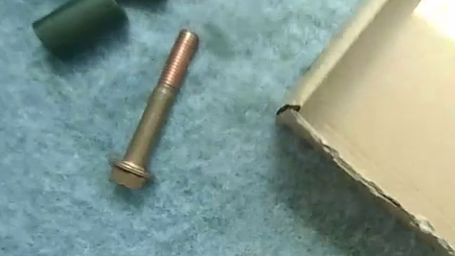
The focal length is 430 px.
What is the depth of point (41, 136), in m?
0.189
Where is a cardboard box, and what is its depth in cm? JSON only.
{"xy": [446, 98], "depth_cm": 21.6}
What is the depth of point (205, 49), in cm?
19.7
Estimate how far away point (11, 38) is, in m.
0.183
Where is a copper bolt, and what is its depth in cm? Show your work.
Pixel: (129, 172)
Endpoints: (124, 185), (198, 41)
Apparent span = √((198 - 124)² + (185 - 41)²) = 162 px
True span ≈ 7.1 cm
Distance from the camera = focal length × true span / apparent span = 430 × 7.1 / 162 = 18.8 cm
